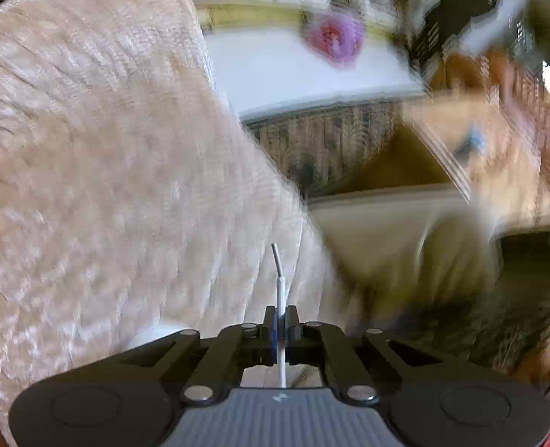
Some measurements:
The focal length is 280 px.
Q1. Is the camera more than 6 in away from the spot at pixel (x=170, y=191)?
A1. Yes

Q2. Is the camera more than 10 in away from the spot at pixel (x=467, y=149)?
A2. Yes

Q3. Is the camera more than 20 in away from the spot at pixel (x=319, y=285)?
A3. No

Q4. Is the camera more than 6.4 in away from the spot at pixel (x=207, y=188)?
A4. Yes

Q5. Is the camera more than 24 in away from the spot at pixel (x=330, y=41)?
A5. Yes

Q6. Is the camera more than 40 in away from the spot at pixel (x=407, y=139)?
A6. No

